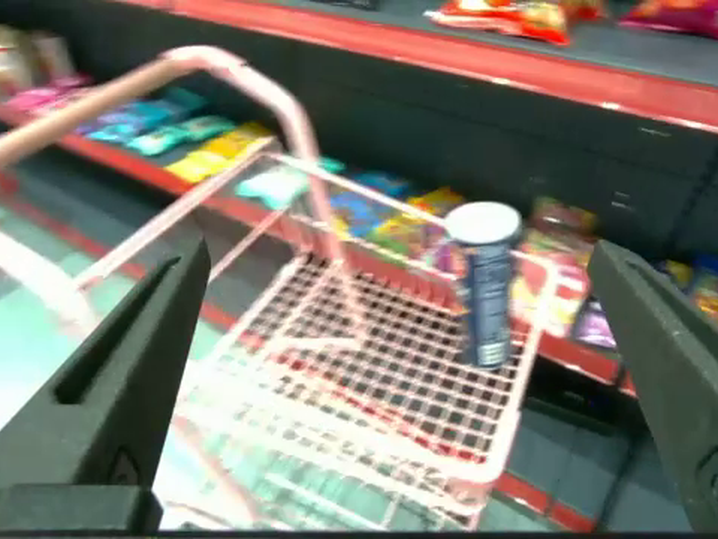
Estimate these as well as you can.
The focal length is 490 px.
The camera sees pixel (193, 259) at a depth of 5 in.
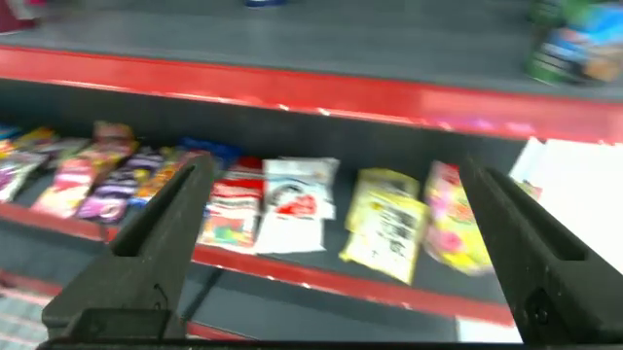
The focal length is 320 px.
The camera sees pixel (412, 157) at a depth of 29 in.
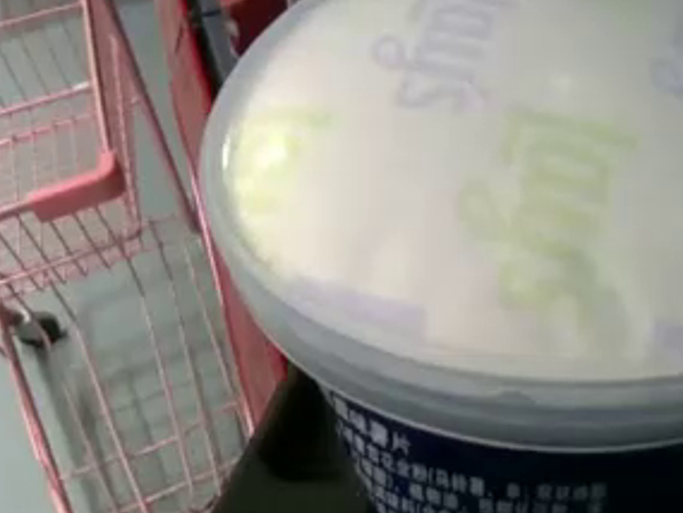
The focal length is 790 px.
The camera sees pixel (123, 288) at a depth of 60 in.
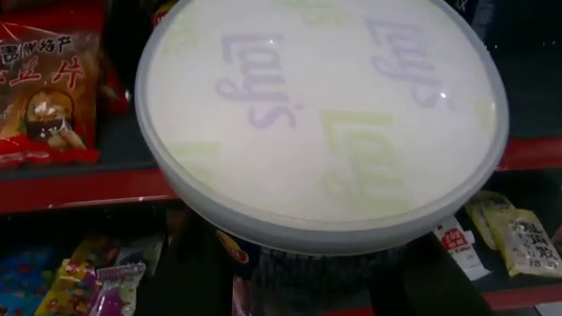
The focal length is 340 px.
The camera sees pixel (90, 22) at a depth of 20 in.
